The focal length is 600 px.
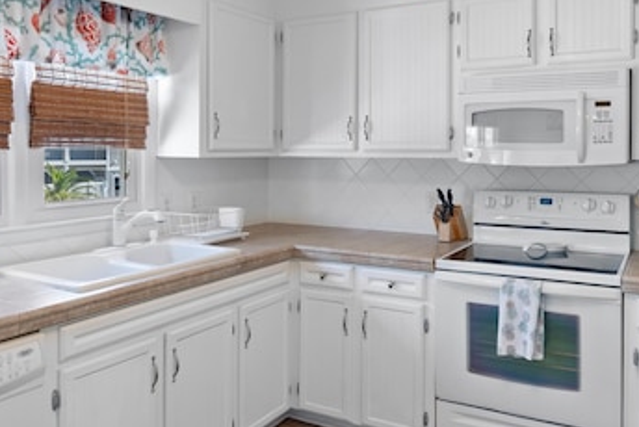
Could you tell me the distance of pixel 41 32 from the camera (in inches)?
96.0

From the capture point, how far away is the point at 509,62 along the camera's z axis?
2724 millimetres

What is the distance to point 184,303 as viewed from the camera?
93.5 inches

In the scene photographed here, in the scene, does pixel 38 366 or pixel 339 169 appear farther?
pixel 339 169

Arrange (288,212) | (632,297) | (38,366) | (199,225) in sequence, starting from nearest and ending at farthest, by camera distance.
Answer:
(38,366) → (632,297) → (199,225) → (288,212)

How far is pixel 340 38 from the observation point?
10.6 ft

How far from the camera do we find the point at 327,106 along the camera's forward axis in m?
3.31

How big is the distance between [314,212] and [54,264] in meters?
1.59

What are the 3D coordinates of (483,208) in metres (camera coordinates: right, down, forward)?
(0.85, -0.03, 3.01)

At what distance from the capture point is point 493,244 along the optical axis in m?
2.98

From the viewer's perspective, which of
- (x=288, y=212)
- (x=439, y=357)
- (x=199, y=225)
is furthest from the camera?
(x=288, y=212)

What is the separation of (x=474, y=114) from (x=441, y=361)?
1.15 m

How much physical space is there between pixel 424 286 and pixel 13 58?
1.92 m

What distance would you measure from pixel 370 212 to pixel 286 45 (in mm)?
1088

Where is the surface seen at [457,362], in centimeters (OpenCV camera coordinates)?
(61, 64, 259)

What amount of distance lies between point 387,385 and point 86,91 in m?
1.90

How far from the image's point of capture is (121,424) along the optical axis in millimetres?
2155

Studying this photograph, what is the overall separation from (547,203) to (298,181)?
1549 mm

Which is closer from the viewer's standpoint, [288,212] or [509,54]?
[509,54]

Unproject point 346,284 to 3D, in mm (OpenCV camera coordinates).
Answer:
(135, 336, 2865)

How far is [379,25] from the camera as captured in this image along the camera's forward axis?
310cm

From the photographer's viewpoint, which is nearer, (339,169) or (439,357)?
(439,357)

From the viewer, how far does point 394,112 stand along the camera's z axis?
309 cm
